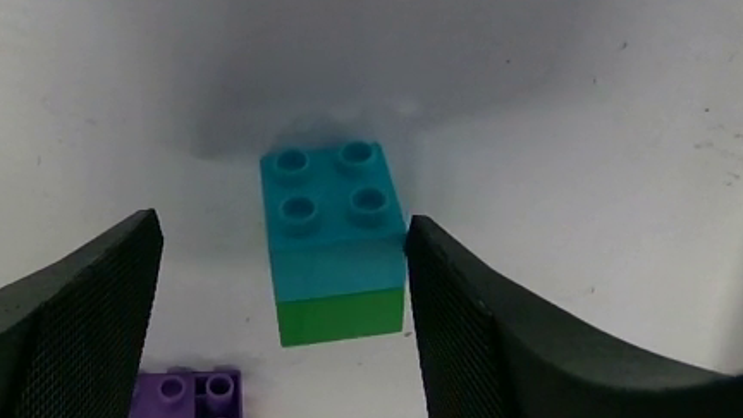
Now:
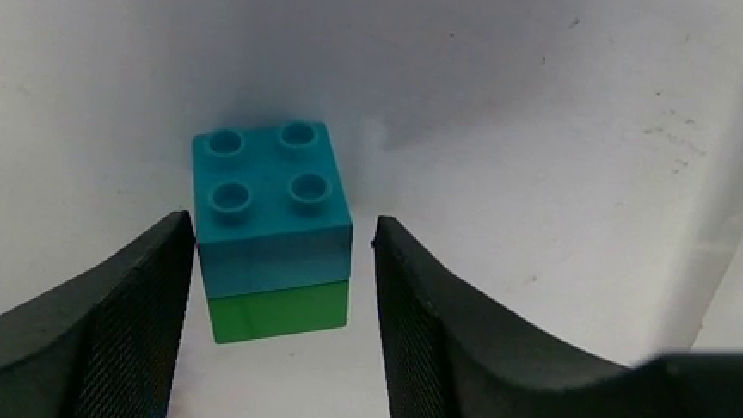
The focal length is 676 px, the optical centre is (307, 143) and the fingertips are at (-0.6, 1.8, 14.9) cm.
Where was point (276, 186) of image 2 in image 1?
[338, 199]
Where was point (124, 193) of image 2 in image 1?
[211, 212]
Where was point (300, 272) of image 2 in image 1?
[359, 278]
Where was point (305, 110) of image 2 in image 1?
[367, 131]
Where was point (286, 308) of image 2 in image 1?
[347, 313]
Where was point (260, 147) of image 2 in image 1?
[323, 164]
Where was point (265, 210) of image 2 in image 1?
[328, 221]
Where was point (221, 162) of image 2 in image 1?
[288, 178]
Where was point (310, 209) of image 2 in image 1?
[369, 219]
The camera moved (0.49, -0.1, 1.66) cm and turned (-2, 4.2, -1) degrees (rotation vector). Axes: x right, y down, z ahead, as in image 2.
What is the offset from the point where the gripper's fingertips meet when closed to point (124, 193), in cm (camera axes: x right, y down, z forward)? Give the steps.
In image 1: (211, 212)
Lens distortion: small
Without the rotation = (211, 212) rotated by (2, -4.2, 1) degrees = (159, 187)
Shift in x = 159 - 124 = 35 px
Pixels from centre = 159 - 307 = -148 px
Depth = (focal length * move right - pixels from centre * move ahead) / shift = (676 * 0.49 - (-148) * 1.66) / 35 = (331.24 - (-245.68)) / 35 = 576.92 / 35 = 16.5 cm
Right of the camera = (x - centre x) * depth / focal length = (124 - 307) * 16.5 / 676 = -4.5 cm
Down from the camera = (y - centre y) * depth / focal length = (193 - 143) * 16.5 / 676 = 1.2 cm
Offset = (right, down, depth) - fingertips = (-4.5, 1.2, 16.5) - (-0.6, 1.8, 14.9) = (-3.9, -0.6, 1.6) cm
Is that point where the fingertips would close? maybe
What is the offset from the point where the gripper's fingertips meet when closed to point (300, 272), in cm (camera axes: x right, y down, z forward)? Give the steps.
In image 1: (359, 278)
Lens distortion: small
Without the rotation = (359, 278) rotated by (2, -4.2, 1) degrees = (307, 254)
Shift in y = 254 - 272 = -18 px
Pixels from centre = 254 - 143 = 111 px
Depth = (focal length * move down - pixels from centre * move ahead) / shift = (676 * (-0.1) - 111 * 1.66) / (-18) = (-67.6 - 184.26) / (-18) = -251.86 / (-18) = 14.0 cm
Right of the camera = (x - centre x) * depth / focal length = (300 - 307) * 14.0 / 676 = -0.1 cm
Down from the camera = (y - centre y) * depth / focal length = (272 - 143) * 14.0 / 676 = 2.7 cm
Offset = (right, down, depth) - fingertips = (-0.1, 2.7, 14.0) - (-0.6, 1.8, 14.9) = (0.5, 0.9, -0.9) cm
Is that point where the fingertips would close? yes
